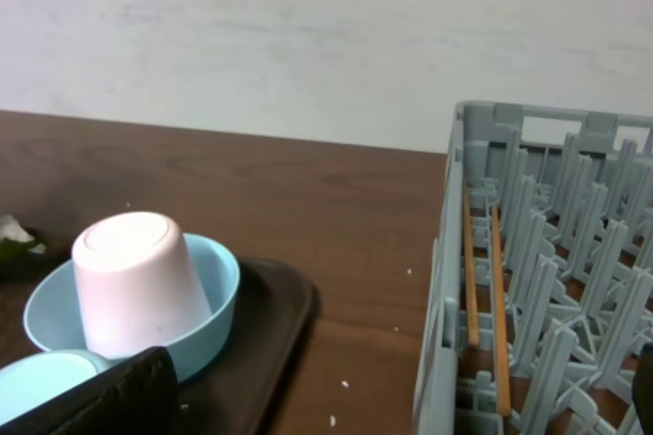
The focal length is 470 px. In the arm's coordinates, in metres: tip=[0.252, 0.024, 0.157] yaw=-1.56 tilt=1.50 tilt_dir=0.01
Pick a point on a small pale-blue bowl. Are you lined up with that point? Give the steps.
Small pale-blue bowl: pixel (51, 312)
Spot straight below the gripper: below the picture
Offset right in the picture ≈ -0.201 m
Offset up in the picture ≈ 0.146 m
Picture right, in the arm's axes = (cos(yaw), sin(yaw)) = (cos(-1.56), sin(-1.56)) = (0.011, -1.000)
Picture up, in the arm's axes = (-sin(yaw), cos(yaw)) = (1.000, 0.011)
Move = offset right × picture right + offset up × picture up = -0.201 × (0.011, -1.000) + 0.146 × (1.000, 0.011) = (0.144, 0.203) m
New position = tip + move = (0.252, 0.024) + (0.144, 0.203) = (0.396, 0.227) m
Distance to move = √(0.144² + 0.203²) = 0.249 m
Lined up (within 0.02 m)? 0.249 ≥ 0.02, so no
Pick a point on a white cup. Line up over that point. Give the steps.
White cup: pixel (138, 282)
Spot straight below the gripper: below the picture
Offset right in the picture ≈ -0.135 m
Offset up in the picture ≈ 0.132 m
Picture right, in the arm's axes = (cos(yaw), sin(yaw)) = (cos(-1.56), sin(-1.56)) = (0.011, -1.000)
Picture up, in the arm's axes = (-sin(yaw), cos(yaw)) = (1.000, 0.011)
Move = offset right × picture right + offset up × picture up = -0.135 × (0.011, -1.000) + 0.132 × (1.000, 0.011) = (0.131, 0.136) m
New position = tip + move = (0.252, 0.024) + (0.131, 0.136) = (0.383, 0.160) m
Distance to move = √(0.131² + 0.136²) = 0.189 m
Lined up before the move (within 0.02 m)? 0.189 ≥ 0.02, so no
